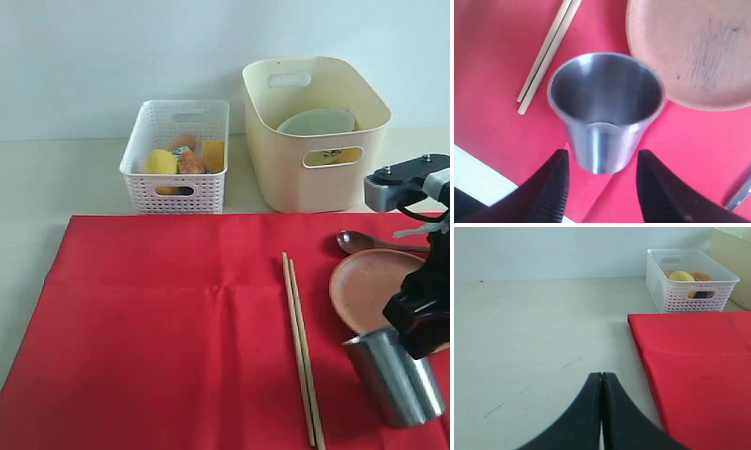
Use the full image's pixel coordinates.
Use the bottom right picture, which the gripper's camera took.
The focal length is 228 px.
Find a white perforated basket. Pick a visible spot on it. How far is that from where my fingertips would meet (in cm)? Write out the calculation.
Where the fingertips would meet: at (604, 389), depth ≈ 12.0 cm
White perforated basket: at (686, 296), depth ≈ 46.4 cm
Ahead = object depth - fingertip depth = 46.4 - 12.0 = 34.4 cm
Right of the fingertips ≈ 16.9 cm
Down from the fingertips ≈ -9.5 cm
Total distance = √(ahead² + right² + down²) = √(34.4² + 16.9² + (-9.5)²) = 39.5 cm
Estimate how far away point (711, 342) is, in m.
0.402
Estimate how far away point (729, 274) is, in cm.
48.4
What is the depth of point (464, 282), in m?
0.635
